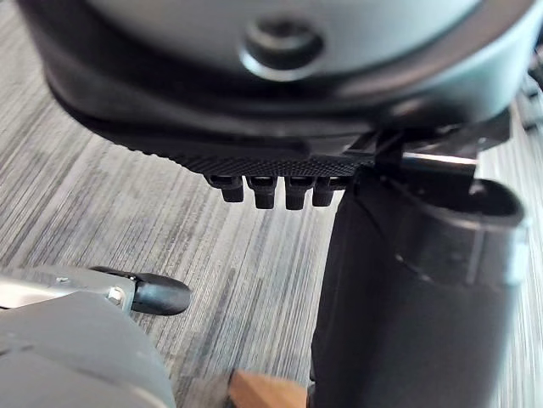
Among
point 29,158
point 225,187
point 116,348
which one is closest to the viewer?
point 225,187

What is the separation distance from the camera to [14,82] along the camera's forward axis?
0.508 meters

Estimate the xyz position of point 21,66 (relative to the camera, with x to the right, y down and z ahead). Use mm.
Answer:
(-554, -320, 517)

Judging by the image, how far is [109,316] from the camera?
0.193 m

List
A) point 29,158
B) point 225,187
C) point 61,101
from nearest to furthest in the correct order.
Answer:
point 61,101, point 225,187, point 29,158

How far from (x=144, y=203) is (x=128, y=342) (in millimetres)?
444

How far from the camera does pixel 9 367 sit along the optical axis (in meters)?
0.109

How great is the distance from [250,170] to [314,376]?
62mm

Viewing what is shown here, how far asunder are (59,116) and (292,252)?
0.595 meters

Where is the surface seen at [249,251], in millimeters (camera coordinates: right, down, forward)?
(-82, 82, 616)

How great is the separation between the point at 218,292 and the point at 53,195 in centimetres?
38.0

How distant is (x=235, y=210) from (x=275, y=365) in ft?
1.231

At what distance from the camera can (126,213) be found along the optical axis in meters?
0.534

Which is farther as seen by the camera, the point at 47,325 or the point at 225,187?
the point at 47,325

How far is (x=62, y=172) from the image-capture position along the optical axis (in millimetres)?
509

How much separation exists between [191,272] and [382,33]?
1.903 feet

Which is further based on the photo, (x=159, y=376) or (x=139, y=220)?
(x=139, y=220)

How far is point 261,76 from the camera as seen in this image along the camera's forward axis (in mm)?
46

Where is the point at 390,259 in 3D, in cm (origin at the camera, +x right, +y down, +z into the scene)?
(2.2, 0.9, 5.1)

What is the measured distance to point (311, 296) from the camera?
0.658 meters

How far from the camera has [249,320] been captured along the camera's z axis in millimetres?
586

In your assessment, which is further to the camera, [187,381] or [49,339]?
[187,381]

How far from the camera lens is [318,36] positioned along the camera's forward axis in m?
0.042
